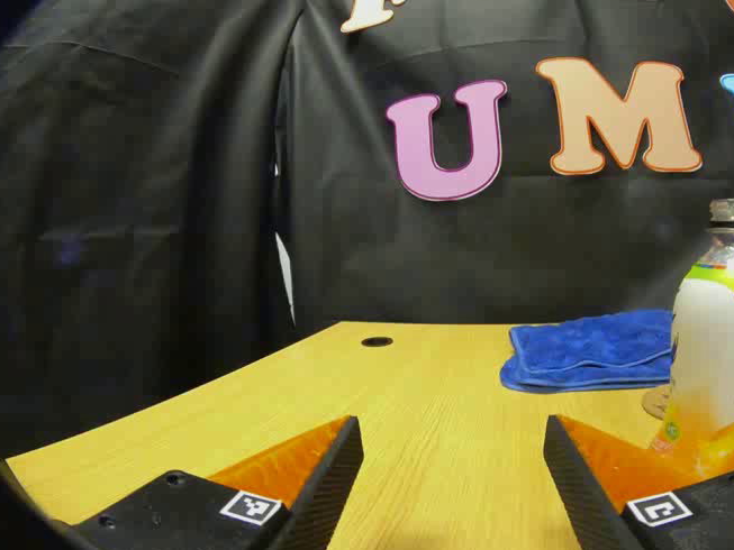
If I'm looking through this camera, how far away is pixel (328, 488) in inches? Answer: That's 4.0 inches.
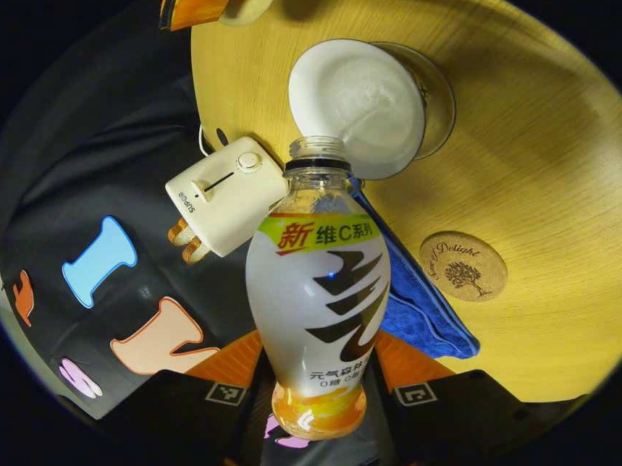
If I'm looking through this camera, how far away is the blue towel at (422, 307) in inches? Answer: That's 9.9 inches.
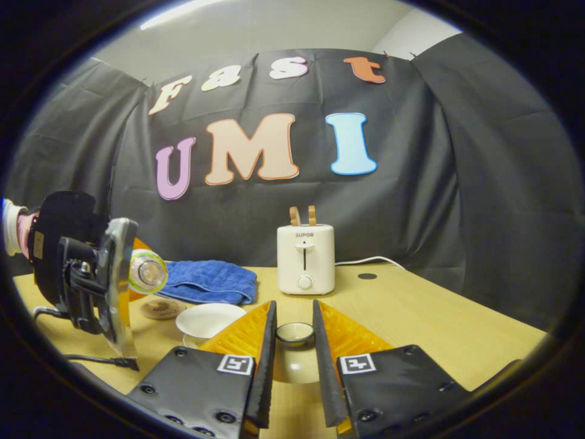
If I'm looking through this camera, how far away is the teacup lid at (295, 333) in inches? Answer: That's 4.4 inches.
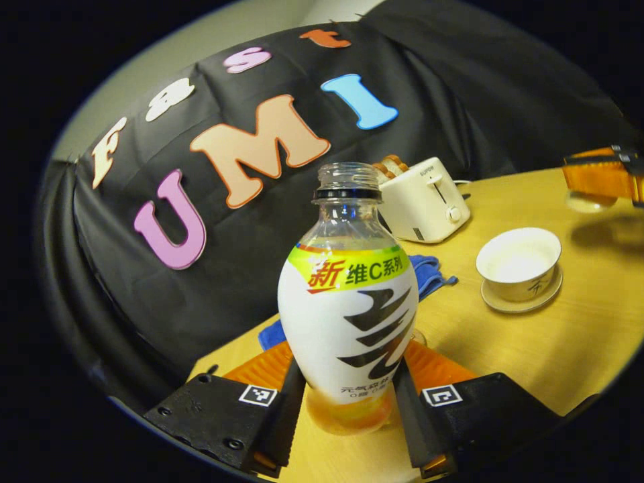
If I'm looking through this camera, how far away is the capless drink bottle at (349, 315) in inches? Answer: That's 2.8 inches.
